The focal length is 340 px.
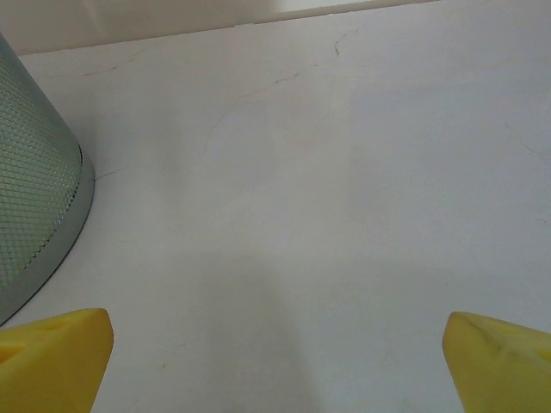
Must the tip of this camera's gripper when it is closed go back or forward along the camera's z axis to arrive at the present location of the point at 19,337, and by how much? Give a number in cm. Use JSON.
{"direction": "back", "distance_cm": 2.1}

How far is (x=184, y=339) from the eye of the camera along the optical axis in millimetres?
162

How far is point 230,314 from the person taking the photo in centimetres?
16.6

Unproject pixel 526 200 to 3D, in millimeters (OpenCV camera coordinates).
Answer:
(136, -3, 180)

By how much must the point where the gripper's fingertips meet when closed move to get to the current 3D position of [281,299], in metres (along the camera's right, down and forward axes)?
(0.002, 0.012, 0.073)

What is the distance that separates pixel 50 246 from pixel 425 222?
212 mm

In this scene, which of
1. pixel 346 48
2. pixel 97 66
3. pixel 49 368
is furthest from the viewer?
pixel 97 66

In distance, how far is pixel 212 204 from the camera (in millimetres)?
213

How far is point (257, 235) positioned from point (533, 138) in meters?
0.180

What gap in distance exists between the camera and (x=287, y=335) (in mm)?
155

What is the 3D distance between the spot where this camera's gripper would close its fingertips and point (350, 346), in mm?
69

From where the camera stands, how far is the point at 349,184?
0.679 ft

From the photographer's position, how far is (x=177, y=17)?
391 millimetres

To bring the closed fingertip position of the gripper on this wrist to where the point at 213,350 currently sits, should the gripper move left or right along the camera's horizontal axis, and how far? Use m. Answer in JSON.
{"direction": "left", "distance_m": 0.029}

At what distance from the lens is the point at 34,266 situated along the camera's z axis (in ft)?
0.615

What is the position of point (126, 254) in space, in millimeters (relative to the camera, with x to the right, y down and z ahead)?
(-86, 28, 198)

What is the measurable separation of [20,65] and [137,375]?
184 millimetres

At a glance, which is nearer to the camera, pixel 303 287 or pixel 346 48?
pixel 303 287

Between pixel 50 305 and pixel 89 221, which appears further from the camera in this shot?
pixel 89 221

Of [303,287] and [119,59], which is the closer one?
[303,287]

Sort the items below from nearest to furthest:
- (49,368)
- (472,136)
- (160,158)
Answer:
(49,368)
(472,136)
(160,158)

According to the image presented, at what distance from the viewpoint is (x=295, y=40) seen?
0.336 m

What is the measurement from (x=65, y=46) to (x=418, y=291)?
484 mm

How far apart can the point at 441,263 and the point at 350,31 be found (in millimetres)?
262

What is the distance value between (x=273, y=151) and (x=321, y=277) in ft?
0.335

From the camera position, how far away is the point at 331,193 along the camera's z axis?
0.671ft

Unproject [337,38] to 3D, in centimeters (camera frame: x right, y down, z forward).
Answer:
(6.2, -16.4, 32.7)
